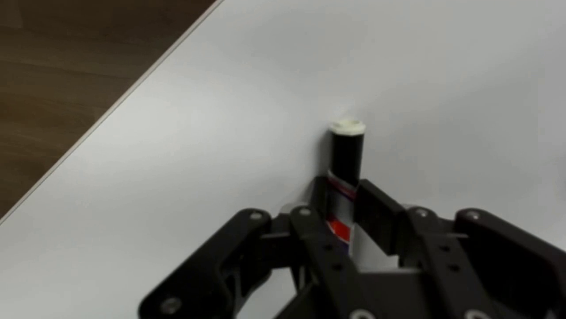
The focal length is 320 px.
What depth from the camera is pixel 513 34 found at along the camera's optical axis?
141 millimetres

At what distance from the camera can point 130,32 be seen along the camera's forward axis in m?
0.845

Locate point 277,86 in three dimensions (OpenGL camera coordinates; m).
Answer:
(-0.004, 0.036, -0.158)

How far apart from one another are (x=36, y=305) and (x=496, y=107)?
30.6 cm

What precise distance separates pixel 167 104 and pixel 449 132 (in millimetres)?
141

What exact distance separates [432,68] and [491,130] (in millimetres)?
42

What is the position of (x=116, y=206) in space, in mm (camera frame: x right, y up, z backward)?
(-98, -26, -190)

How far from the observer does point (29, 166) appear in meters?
1.005

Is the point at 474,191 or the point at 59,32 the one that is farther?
the point at 59,32

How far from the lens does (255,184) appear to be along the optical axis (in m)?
0.177

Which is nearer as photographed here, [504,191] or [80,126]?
[504,191]

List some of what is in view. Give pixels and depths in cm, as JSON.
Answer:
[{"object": "white table", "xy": [212, 146], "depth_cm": 17.1}, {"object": "marker", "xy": [347, 152], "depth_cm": 15.3}]

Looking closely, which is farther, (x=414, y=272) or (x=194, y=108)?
(x=194, y=108)

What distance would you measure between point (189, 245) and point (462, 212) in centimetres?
14.7

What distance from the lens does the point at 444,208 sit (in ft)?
0.562

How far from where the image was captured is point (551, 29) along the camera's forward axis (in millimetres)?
138

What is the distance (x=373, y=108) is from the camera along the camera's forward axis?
15.7 cm

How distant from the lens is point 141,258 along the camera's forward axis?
201 mm
